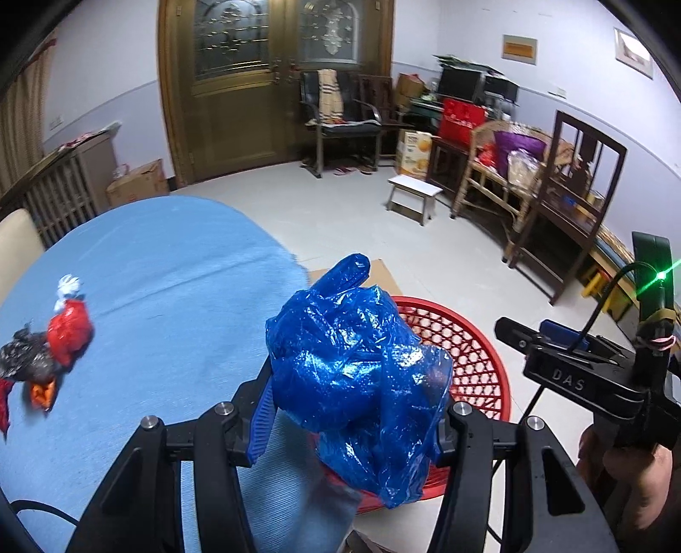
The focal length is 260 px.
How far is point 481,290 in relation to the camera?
1147 millimetres

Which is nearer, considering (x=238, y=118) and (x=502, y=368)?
(x=502, y=368)

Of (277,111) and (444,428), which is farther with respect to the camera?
(277,111)

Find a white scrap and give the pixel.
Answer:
(68, 285)

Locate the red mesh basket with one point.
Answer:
[476, 353]

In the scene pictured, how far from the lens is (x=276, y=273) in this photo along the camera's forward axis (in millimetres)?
286

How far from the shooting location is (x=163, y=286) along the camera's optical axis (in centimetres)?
26.7

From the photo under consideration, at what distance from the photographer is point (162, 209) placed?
0.420m

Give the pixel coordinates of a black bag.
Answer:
(25,362)

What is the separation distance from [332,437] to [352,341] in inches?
1.48

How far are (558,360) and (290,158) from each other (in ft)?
8.930

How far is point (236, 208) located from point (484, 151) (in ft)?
5.622

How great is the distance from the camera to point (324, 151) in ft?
7.606

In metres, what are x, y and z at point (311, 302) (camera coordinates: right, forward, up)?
(-0.011, 0.101, -0.004)

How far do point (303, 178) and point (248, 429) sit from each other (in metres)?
2.219

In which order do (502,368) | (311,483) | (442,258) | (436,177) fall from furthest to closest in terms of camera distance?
(436,177) > (442,258) > (502,368) > (311,483)

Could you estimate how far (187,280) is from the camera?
27.3 centimetres

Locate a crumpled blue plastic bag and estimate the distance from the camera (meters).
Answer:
(357, 365), 0.086 meters

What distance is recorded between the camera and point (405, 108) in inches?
81.94

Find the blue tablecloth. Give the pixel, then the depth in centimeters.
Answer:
(170, 277), 27.9 centimeters

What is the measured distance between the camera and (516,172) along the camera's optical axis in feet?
3.503

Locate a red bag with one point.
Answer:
(68, 332)

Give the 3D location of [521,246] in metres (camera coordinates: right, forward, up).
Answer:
(1.010, 1.183, 0.253)
